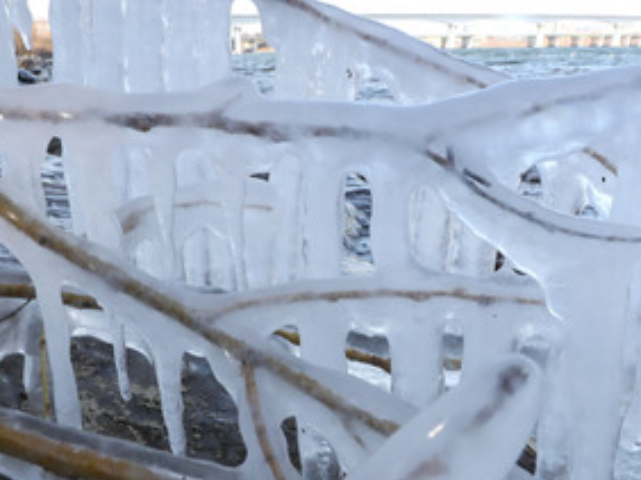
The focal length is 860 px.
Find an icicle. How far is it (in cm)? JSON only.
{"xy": [57, 351], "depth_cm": 54.3}
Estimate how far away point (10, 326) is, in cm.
73.4
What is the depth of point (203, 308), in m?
0.494
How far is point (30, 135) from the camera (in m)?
0.496
